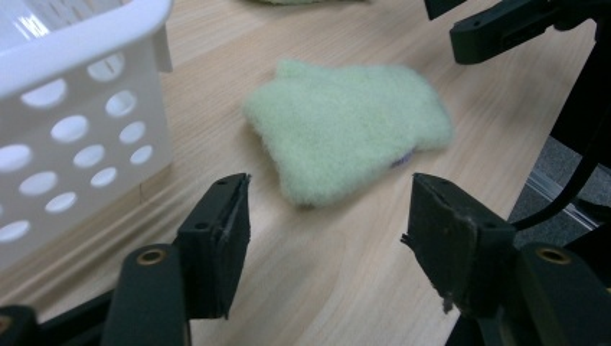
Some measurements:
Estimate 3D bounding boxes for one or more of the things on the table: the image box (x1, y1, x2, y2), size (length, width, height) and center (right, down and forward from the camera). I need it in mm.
- light green fuzzy cloth: [244, 61, 452, 206], [106, 88, 23], [21, -34, 170] mm

